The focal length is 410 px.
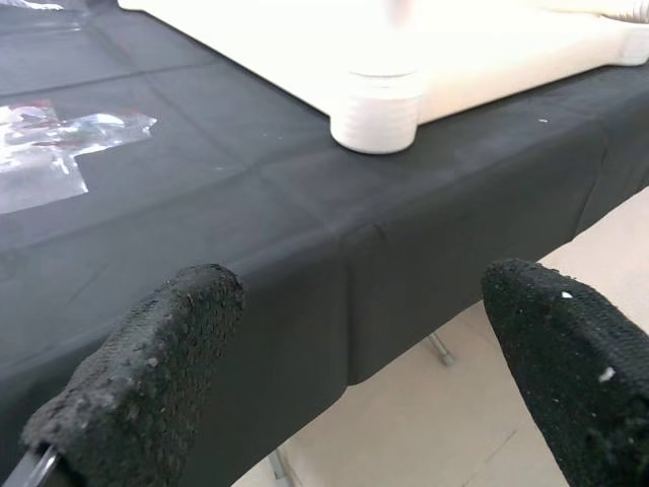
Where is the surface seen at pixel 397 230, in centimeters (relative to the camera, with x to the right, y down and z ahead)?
(3.9, -0.7, 22.5)

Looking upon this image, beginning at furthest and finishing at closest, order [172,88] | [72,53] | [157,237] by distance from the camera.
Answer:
[72,53], [172,88], [157,237]

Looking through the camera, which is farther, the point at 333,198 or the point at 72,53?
the point at 72,53

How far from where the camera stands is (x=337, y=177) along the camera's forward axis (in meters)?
0.247

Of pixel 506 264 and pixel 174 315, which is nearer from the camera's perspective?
pixel 174 315

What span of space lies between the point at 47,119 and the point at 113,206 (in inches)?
5.07

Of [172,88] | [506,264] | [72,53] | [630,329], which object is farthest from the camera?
[72,53]

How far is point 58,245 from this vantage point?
19.5 cm

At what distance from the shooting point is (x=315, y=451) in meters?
0.762

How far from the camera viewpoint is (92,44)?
1.382ft

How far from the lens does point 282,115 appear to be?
307 millimetres

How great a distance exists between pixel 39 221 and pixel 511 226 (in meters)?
0.288

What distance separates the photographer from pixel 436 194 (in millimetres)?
239

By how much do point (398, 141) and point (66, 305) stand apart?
19.9 centimetres

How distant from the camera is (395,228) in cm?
22.4

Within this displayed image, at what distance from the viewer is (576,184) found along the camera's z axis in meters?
0.320

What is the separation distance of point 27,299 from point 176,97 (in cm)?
20.8

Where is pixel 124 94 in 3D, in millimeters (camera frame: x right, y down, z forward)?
(-161, -119, 326)

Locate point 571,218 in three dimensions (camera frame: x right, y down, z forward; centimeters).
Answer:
(20.4, -2.0, 33.8)

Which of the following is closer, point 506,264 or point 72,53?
point 506,264

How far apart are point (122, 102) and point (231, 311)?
285 millimetres

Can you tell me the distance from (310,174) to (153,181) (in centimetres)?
9.2

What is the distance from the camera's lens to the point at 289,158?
0.857ft
